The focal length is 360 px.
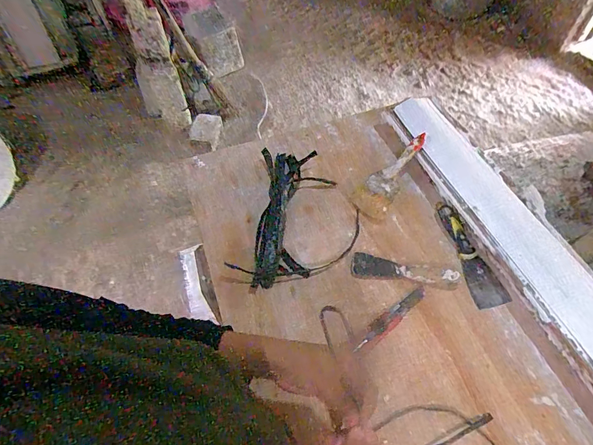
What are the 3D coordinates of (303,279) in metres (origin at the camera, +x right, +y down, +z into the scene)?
(0.011, 0.095, 0.606)

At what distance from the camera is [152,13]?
1.447 meters

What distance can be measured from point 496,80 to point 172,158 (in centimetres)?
190.4

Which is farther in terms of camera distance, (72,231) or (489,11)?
(489,11)

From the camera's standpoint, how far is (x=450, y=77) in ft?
7.072

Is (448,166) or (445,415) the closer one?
(445,415)

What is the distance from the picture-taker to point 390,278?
23.91 inches

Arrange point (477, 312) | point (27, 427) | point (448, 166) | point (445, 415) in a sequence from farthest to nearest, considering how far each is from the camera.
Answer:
point (448, 166) → point (477, 312) → point (445, 415) → point (27, 427)

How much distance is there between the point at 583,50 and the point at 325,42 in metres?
1.533

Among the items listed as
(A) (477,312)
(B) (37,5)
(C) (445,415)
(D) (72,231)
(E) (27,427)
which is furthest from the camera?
(B) (37,5)

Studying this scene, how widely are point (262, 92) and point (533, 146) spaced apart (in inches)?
58.74

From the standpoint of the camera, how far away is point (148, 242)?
1.570 meters

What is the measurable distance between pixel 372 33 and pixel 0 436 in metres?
2.685

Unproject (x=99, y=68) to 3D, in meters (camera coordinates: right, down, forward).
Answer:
(-0.993, -0.781, 1.841)

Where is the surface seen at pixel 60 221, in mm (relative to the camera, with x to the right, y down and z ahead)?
(-1047, -3, 1619)

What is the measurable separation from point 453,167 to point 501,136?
60.69 inches

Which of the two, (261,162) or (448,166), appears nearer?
(448,166)

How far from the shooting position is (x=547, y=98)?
6.649 feet

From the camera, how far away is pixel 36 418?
319 mm

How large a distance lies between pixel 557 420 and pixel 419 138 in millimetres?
491

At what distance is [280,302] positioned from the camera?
591 millimetres

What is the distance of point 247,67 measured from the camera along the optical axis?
7.519 feet

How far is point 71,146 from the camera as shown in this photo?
6.108 feet
